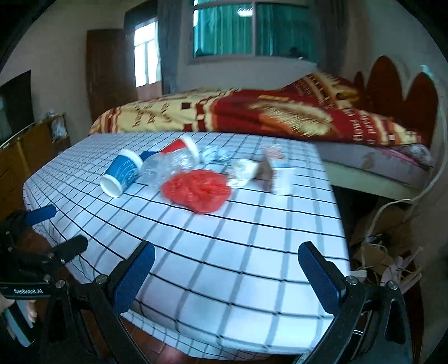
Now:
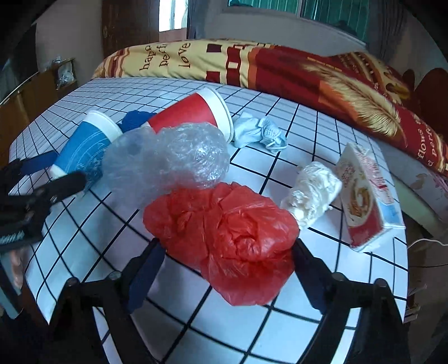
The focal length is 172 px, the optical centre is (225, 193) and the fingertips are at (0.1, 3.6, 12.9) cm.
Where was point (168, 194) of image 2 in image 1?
[172, 175]
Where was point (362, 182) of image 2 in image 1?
[267, 160]
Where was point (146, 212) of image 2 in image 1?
[163, 185]
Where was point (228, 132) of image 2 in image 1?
[198, 157]
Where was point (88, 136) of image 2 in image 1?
[124, 162]
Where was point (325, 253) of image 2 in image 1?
[252, 197]
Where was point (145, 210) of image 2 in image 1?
[162, 185]
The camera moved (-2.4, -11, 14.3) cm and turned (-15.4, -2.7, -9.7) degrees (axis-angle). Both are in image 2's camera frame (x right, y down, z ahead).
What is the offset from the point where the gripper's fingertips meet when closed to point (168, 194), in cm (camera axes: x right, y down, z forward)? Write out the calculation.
Same point in image 1: (172, 175)
Lens distortion: small
Without the rotation = (172, 175) rotated by (15.4, 2.7, 9.7) degrees = (185, 118)
Parallax in y = 118 − 194 = -76 px
Pixels from centre = 118 − 193 = -75 px
Depth = (focal length × move down − pixels from centre × move ahead) / parallax = (172 × (-11) − (-75) × 14.3) / (-76) = (-1892 − (-1072.5)) / (-76) = -819.5 / (-76) = 10.8 cm
Right of the camera = (x − centre x) × depth / focal length = (168 − 225) × 10.8 / 172 = -3.6 cm
Down from the camera = (y − centre y) × depth / focal length = (194 − 193) × 10.8 / 172 = 0.1 cm
From the fingertips = (right, down, depth) − fingertips = (-3.6, 0.1, 10.8) − (0.1, 3.6, 12.9) = (-3.7, -3.5, -2.1) cm
If I closed now, would that point be between the fingertips? no
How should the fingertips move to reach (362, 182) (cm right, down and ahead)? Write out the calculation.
Same point in image 1: (267, 160)
Lens distortion: too large to triangulate
Depth ≈ 12.1 cm
Right of the camera ≈ 12.5 cm
Down from the camera ≈ -0.9 cm
From the fingertips = (right, down, depth) − fingertips = (12.5, -0.9, 12.1) − (0.1, 3.6, 12.9) = (12.4, -4.5, -0.8) cm
If I closed now, would that point be between the fingertips? no
